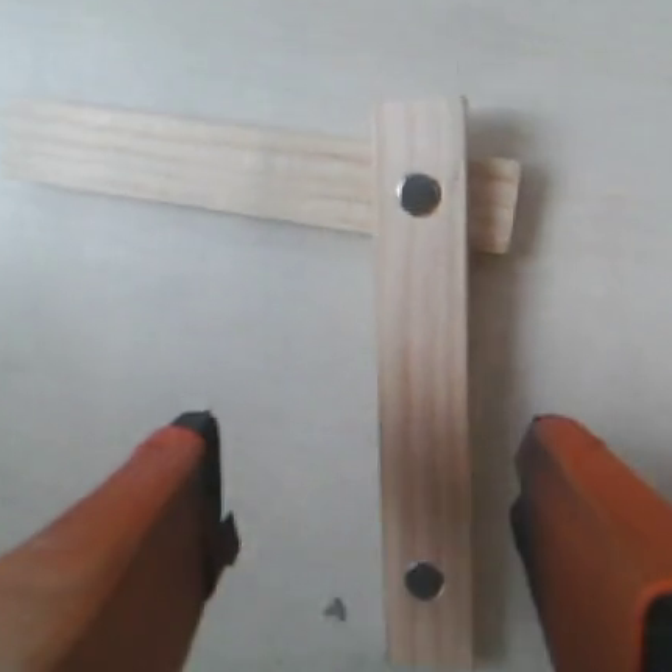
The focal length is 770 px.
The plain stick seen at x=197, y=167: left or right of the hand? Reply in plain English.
With the gripper as reference, the plain stick seen at x=197, y=167 sits to the left.
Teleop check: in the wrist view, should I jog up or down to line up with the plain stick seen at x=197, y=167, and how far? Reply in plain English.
According to the wrist camera, the plain stick seen at x=197, y=167 sits relative to the claw's center line at 3.5 cm up.
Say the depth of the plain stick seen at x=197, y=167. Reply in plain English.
The plain stick seen at x=197, y=167 lies at roughly 15.9 cm from the camera.
